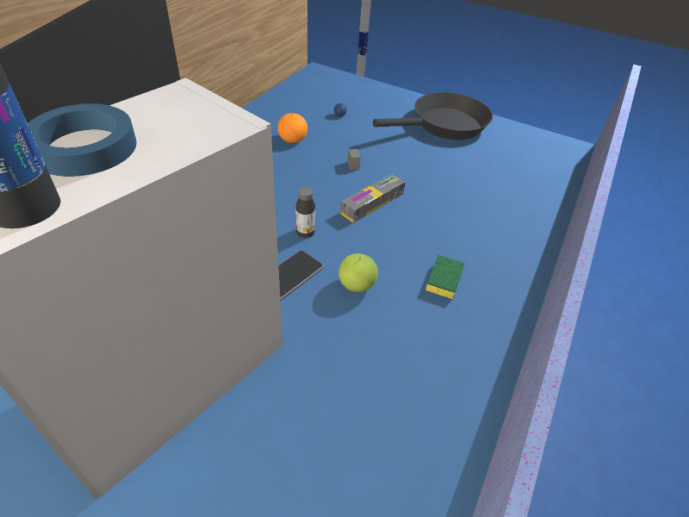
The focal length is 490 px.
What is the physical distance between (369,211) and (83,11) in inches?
27.28

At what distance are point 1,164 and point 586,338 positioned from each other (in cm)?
207.7

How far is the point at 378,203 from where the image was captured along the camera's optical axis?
3.902 feet

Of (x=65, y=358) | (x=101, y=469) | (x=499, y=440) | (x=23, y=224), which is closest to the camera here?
(x=23, y=224)

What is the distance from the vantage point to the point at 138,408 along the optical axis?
661 millimetres

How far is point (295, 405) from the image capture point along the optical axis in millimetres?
816

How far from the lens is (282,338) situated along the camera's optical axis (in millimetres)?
889

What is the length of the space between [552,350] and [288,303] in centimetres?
51.3

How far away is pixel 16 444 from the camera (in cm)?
74.4

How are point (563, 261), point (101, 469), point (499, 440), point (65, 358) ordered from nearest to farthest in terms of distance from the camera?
point (65, 358) → point (101, 469) → point (499, 440) → point (563, 261)

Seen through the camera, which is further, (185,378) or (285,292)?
(285,292)

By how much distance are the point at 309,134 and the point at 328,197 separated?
0.302 metres

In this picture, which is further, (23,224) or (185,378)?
(185,378)

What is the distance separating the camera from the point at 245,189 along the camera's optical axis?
23.85 inches

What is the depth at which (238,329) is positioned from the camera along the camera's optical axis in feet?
2.474

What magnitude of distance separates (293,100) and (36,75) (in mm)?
1017

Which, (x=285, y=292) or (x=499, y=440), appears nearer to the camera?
(x=499, y=440)

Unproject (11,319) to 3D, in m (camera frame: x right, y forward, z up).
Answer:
(-0.306, 0.449, -0.056)

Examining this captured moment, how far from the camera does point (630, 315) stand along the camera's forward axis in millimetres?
2090

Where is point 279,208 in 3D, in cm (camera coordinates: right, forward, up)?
(-15.8, 118.2, 12.2)

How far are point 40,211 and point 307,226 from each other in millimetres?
677

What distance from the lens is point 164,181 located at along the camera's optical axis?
50.4 centimetres

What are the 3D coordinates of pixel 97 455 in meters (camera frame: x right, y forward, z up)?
(-0.326, 0.644, -0.260)
